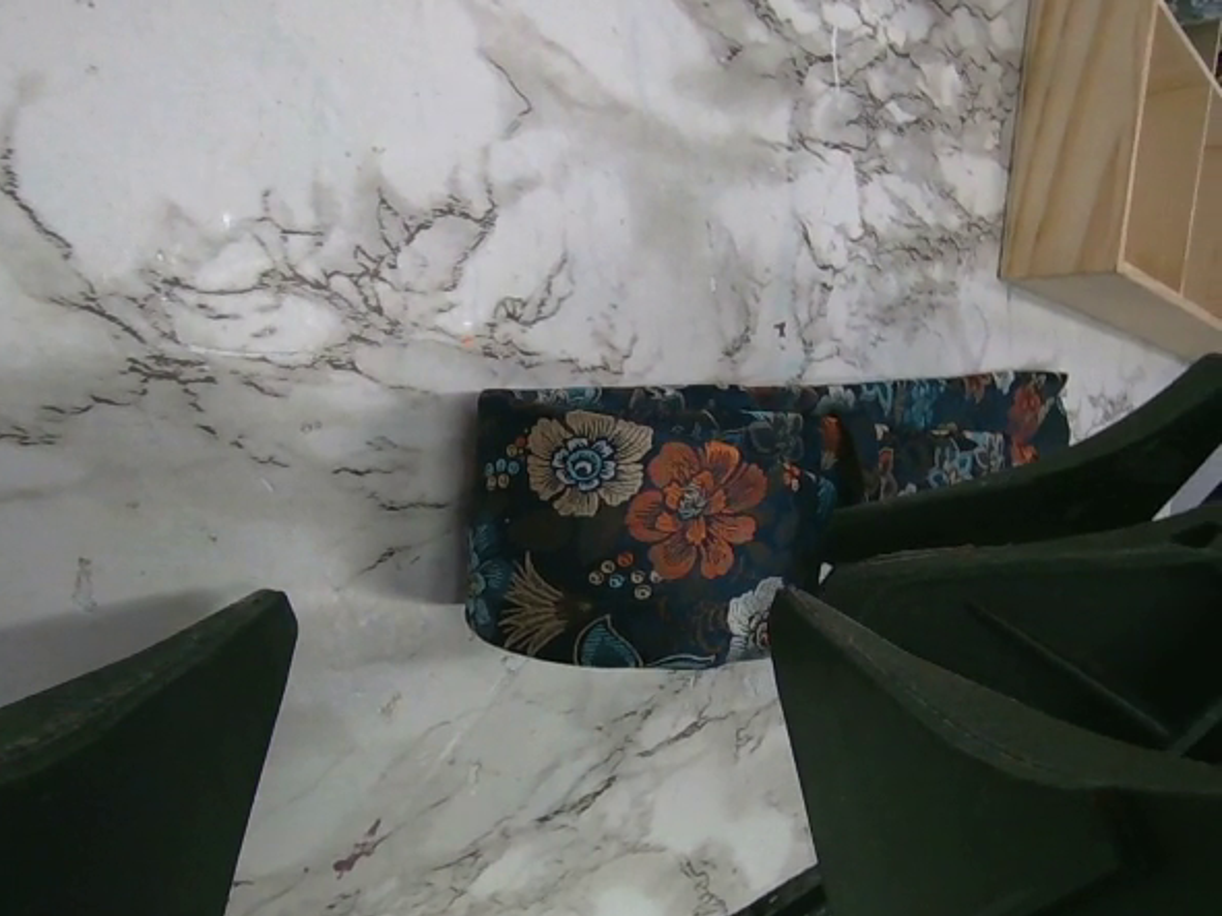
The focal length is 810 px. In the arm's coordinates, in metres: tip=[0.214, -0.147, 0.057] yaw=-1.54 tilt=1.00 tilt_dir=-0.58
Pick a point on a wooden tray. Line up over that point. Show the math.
Wooden tray: pixel (1113, 205)
Spot straight below the gripper: (399, 572)
Offset right in the image ≈ 0.320 m
Offset up in the image ≈ 0.125 m
Image right, in the arm's axes = (cos(yaw), sin(yaw)) = (cos(-1.54), sin(-1.54)) = (0.031, -1.000)
Image up, in the arm's axes = (-sin(yaw), cos(yaw)) = (1.000, 0.031)
Move = offset right × image right + offset up × image up = 0.320 × (0.031, -1.000) + 0.125 × (1.000, 0.031) = (0.135, -0.316) m
Target = tip + move = (0.214, -0.147) + (0.135, -0.316) = (0.349, -0.463) m
Distance to move = √(0.135² + (-0.316)²) = 0.344 m
Lined up already (within 0.02 m)? 0.344 ≥ 0.02, so no
